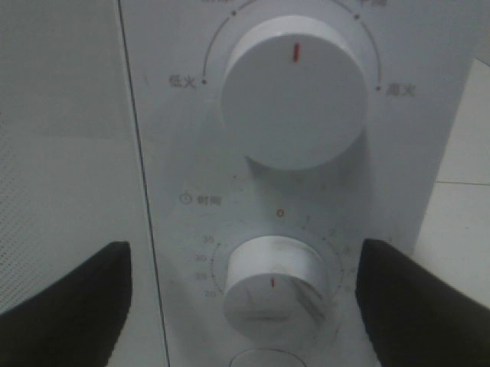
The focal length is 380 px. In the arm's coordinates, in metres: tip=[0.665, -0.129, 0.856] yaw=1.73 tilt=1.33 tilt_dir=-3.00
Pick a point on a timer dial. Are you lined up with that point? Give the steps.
Timer dial: pixel (272, 287)
Spot straight below the gripper: (245, 268)
Offset right in the image ≈ 0.010 m
Offset up in the image ≈ -0.001 m
Image right, in the arm's axes = (cos(yaw), sin(yaw)) = (cos(1.73), sin(1.73)) = (-0.159, 0.987)
Image up, in the arm's axes = (-sin(yaw), cos(yaw)) = (-0.987, -0.159)
Move = offset right · image right + offset up · image up = 0.010 · (-0.159, 0.987) + (-0.001) · (-0.987, -0.159) = (-0.001, 0.010) m
Goal = tip + move = (0.665, -0.129) + (-0.001, 0.010) = (0.664, -0.119) m
Distance to move = √((-0.001)² + 0.010²) = 0.010 m
Lined up (within 0.02 m)? 0.010 < 0.02, so yes
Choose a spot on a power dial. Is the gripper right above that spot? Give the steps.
Power dial: pixel (295, 100)
Spot straight below the gripper: (245, 268)
Offset right in the image ≈ 0.009 m
Offset up in the image ≈ 0.004 m
Image right, in the arm's axes = (cos(yaw), sin(yaw)) = (cos(1.73), sin(1.73)) = (-0.159, 0.987)
Image up, in the arm's axes = (-sin(yaw), cos(yaw)) = (-0.987, -0.159)
Move = offset right · image right + offset up · image up = 0.009 · (-0.159, 0.987) + 0.004 · (-0.987, -0.159) = (-0.005, 0.008) m
Goal = tip + move = (0.665, -0.129) + (-0.005, 0.008) = (0.660, -0.121) m
Distance to move = √((-0.005)² + 0.008²) = 0.009 m
Lined up (within 0.02 m)? 0.009 < 0.02, so yes
